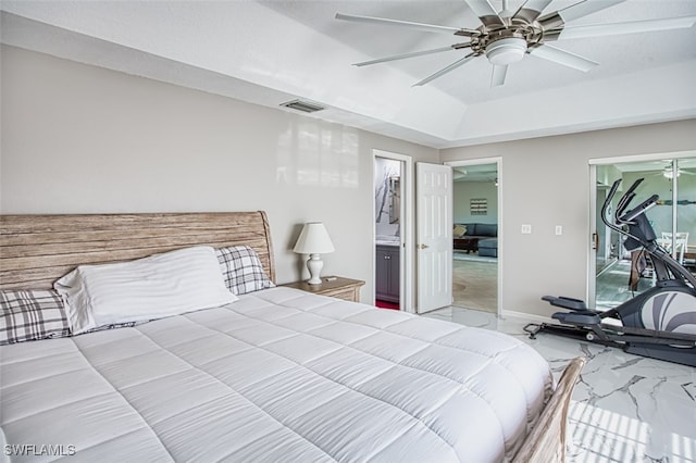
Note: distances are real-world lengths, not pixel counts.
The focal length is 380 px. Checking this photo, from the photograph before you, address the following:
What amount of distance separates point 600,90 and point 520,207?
63.6 inches

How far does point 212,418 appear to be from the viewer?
1091mm

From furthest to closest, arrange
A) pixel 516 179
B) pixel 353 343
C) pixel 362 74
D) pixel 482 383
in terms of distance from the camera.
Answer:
1. pixel 516 179
2. pixel 362 74
3. pixel 353 343
4. pixel 482 383

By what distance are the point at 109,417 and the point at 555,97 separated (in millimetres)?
4572

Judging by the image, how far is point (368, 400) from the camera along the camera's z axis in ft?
3.91

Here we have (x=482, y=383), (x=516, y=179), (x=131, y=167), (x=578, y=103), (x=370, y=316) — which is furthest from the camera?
(x=516, y=179)

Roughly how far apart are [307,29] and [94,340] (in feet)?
7.78

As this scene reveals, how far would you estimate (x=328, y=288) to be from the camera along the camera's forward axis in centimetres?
336

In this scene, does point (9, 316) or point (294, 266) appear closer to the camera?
point (9, 316)

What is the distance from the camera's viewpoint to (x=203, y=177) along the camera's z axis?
2.99m

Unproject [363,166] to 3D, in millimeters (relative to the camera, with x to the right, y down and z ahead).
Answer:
(183, -751, 4395)

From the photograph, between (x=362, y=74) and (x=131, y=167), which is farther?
(x=362, y=74)

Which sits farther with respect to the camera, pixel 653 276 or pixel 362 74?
pixel 653 276

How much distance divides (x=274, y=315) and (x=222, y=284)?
57cm

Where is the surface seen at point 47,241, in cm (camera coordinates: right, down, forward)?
(-172, 6, 216)

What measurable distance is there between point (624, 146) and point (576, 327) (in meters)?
2.07

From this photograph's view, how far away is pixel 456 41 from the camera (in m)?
2.95

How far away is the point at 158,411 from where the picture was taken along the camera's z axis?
1.14m

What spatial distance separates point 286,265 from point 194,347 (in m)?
1.97

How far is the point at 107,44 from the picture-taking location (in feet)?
6.95

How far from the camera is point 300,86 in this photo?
2.99 m

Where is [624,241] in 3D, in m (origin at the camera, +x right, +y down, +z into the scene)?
(2.86, 0.11, 3.91)

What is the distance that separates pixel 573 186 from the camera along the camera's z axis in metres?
4.51
